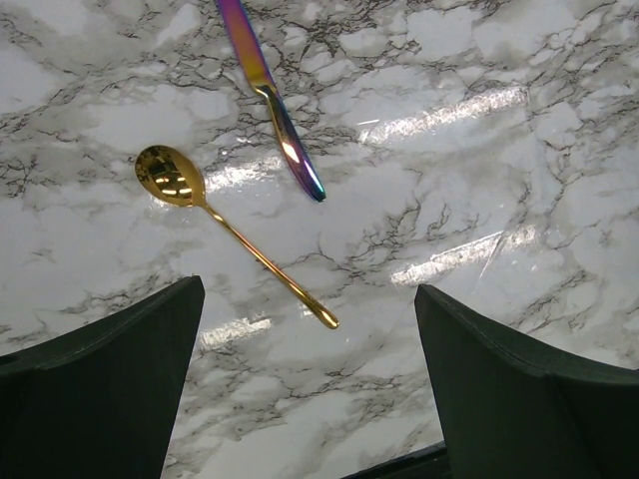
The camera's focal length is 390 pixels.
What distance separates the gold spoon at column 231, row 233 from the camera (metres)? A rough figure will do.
0.32 m.
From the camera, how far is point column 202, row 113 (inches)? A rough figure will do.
12 in.
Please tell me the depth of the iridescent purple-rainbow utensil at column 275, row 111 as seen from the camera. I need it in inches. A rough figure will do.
12 in.
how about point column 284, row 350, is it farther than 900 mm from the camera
No.
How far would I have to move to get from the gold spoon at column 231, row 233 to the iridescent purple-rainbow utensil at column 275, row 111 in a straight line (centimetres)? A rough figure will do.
10 cm.
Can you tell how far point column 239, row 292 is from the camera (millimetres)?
330 mm.
